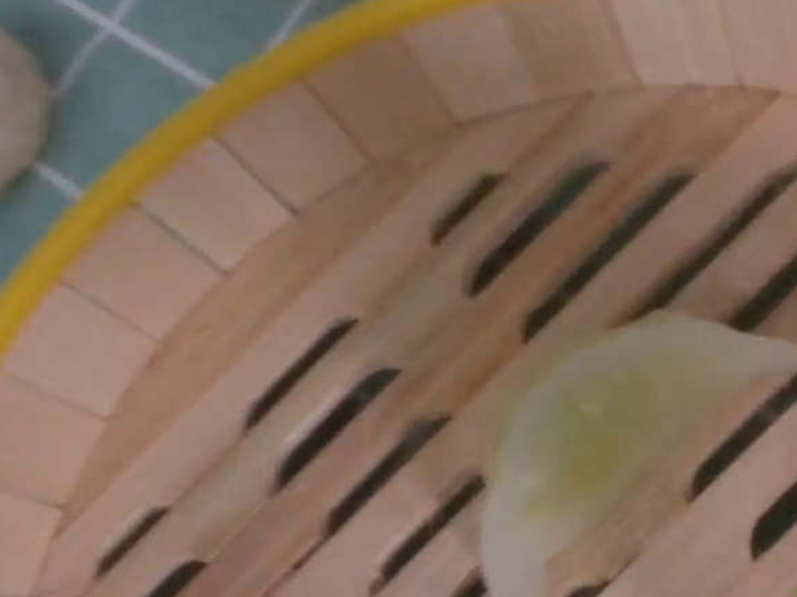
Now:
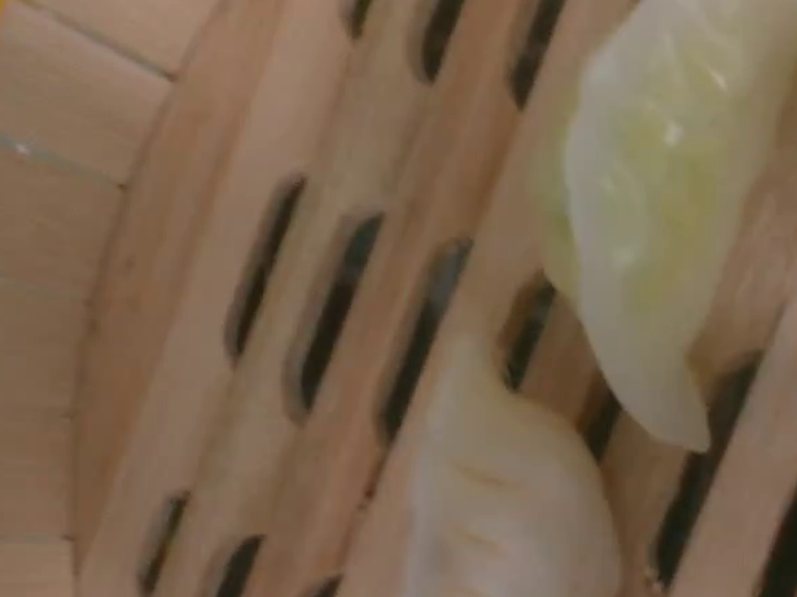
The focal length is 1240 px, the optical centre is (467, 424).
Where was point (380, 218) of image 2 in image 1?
[396, 372]
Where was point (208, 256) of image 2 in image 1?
[260, 347]
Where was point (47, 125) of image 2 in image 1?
[190, 213]
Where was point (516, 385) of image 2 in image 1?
[437, 530]
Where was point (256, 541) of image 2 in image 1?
[199, 566]
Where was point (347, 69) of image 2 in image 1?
[418, 262]
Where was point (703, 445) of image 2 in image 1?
out of view
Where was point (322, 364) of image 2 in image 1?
[305, 459]
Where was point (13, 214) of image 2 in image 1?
[138, 262]
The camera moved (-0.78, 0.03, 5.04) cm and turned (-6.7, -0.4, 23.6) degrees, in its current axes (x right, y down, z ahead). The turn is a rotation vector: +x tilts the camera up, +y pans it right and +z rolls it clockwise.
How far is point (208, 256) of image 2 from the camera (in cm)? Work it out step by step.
Same point in image 1: (260, 347)
Lens distortion: small
With the camera's turn undone = (260, 347) rotated by (6.7, 0.4, -23.6) degrees = (223, 293)
Parallax in y = 293 − 256 = 37 px
Pixels from centre = 293 − 424 = -131 px
Depth = (focal length × move down − pixels from centre × move ahead) ÷ parallax = (1240 × 0.03 − (-131) × 5.04) ÷ 37 = (37.2 − (-660.24)) ÷ 37 = 697.44 ÷ 37 = 18.8 cm
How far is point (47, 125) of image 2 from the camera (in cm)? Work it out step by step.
Same point in image 1: (190, 213)
Lens distortion: small
With the camera's turn undone = (190, 213) rotated by (6.7, 0.4, -23.6) degrees = (101, 196)
Parallax in y = 196 − 125 = 71 px
Pixels from centre = 196 − 424 = -228 px
Depth = (focal length × move down − pixels from centre × move ahead) ÷ parallax = (1240 × 0.03 − (-228) × 5.04) ÷ 71 = (37.2 − (-1149.12)) ÷ 71 = 1186.32 ÷ 71 = 16.7 cm
